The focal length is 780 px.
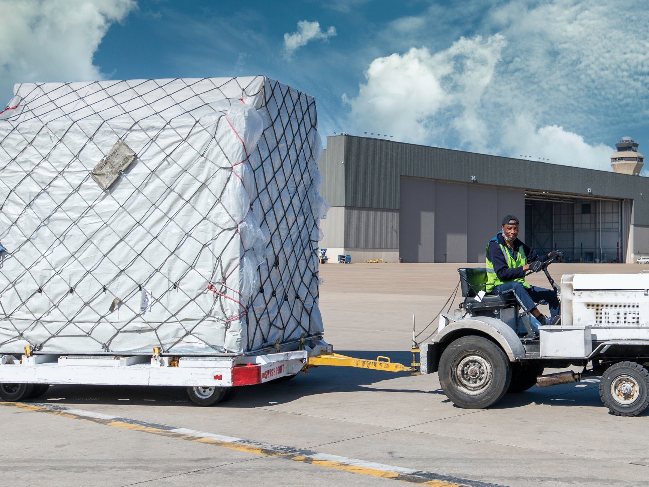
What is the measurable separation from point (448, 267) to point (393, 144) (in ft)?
42.6

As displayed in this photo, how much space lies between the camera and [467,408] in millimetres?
7688

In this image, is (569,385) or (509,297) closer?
(509,297)

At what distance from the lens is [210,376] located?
7431 mm

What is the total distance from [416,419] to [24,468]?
345 centimetres

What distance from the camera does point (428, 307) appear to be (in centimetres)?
2177

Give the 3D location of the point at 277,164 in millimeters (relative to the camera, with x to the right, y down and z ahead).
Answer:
(-504, -847, 8370)

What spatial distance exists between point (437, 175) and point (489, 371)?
209 feet

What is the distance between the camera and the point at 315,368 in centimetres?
1098

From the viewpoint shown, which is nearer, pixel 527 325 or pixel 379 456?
pixel 379 456

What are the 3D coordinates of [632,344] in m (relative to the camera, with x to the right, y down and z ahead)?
(2.79, 0.91, 7.04)

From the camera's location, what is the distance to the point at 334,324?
16.9 m

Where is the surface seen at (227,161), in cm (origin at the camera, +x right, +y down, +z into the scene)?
(-94, -80, 756)

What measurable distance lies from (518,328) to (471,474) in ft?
9.04

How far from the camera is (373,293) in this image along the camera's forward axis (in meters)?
28.5

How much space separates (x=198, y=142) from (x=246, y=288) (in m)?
1.52

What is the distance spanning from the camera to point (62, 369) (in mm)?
7708

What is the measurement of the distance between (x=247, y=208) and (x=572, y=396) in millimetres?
4048

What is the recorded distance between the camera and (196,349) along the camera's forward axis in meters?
7.54

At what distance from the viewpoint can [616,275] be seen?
24.3 ft

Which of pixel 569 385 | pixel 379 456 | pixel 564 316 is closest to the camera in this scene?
pixel 379 456

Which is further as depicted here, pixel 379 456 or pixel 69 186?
pixel 69 186

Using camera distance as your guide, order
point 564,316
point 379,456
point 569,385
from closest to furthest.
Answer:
point 379,456, point 564,316, point 569,385
